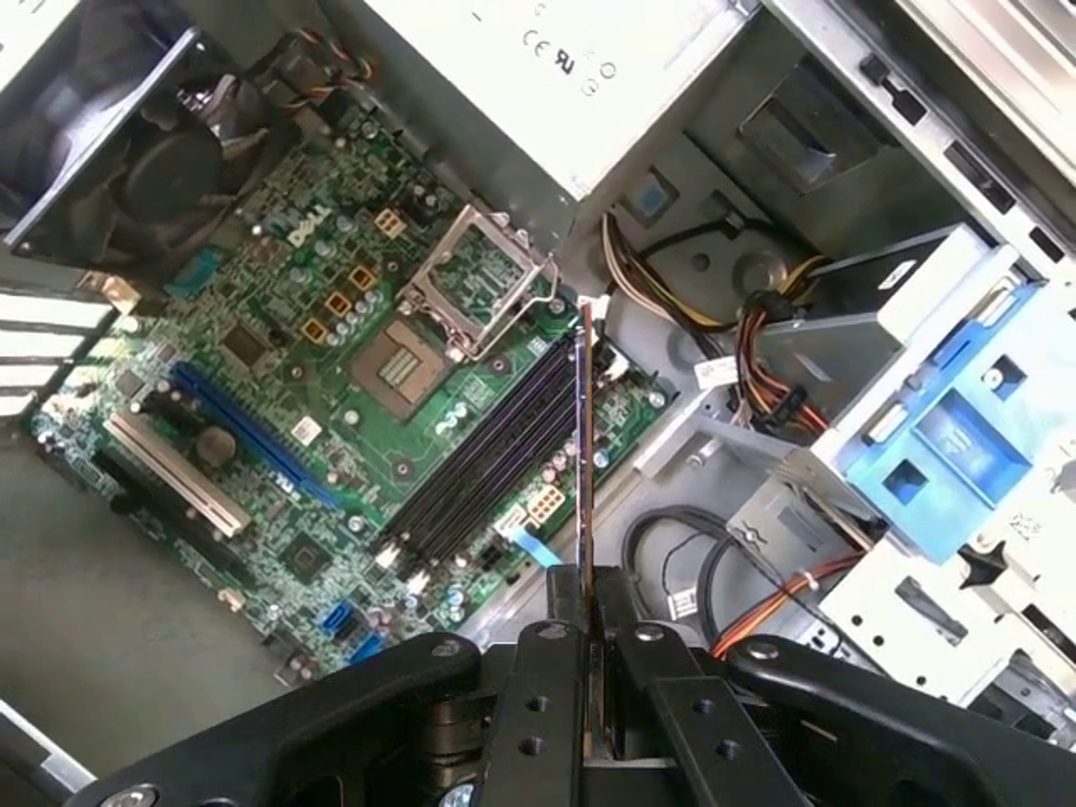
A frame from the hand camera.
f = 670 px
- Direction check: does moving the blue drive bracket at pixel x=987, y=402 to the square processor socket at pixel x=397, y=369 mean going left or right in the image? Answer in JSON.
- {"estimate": "left"}
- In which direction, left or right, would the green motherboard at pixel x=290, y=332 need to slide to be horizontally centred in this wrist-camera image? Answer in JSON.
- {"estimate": "right"}
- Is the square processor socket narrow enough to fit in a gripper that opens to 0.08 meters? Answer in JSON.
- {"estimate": true}
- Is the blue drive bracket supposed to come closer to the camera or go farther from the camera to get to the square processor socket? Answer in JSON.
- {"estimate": "farther"}
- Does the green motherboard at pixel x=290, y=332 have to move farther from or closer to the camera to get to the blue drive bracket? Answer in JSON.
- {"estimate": "closer"}
